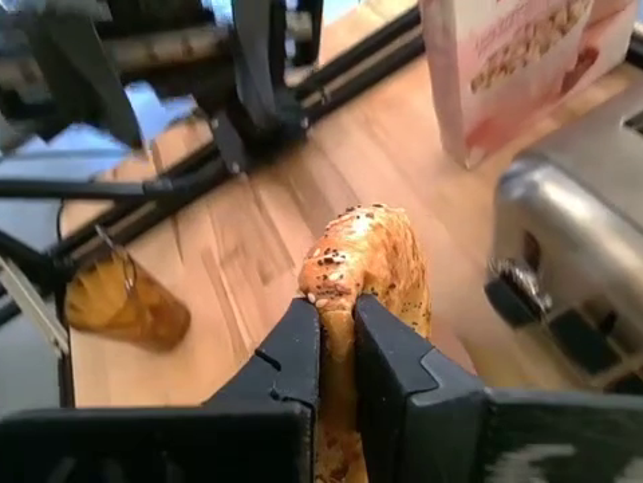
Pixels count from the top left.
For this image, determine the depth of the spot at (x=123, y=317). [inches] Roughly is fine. 16in.
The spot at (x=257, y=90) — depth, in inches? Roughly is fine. 8in.
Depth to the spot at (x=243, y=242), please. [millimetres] 534mm.
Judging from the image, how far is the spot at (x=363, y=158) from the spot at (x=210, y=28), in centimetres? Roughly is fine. 32cm.
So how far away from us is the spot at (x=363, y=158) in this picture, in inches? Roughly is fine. 21in.
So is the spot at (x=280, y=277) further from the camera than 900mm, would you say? Nope.
